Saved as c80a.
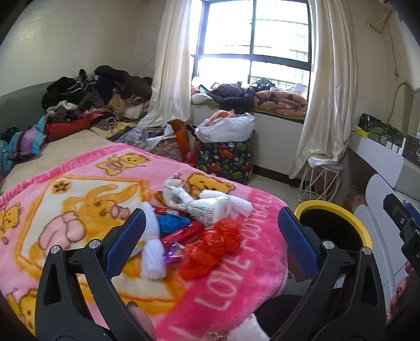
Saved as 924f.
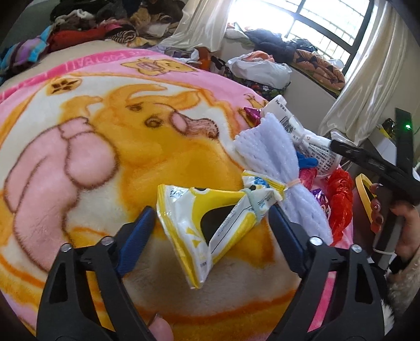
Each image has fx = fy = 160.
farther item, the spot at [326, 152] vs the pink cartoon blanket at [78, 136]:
The spot at [326, 152].
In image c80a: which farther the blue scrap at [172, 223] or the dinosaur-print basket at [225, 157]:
The dinosaur-print basket.
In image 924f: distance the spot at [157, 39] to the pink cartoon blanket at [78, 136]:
157 cm.
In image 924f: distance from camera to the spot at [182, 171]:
14 cm.
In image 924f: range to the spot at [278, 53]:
108 cm.
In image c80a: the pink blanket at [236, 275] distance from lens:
24 cm.
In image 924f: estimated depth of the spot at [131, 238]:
7 cm.
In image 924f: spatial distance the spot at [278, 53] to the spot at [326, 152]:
139 cm.
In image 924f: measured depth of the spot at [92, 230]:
9 cm.
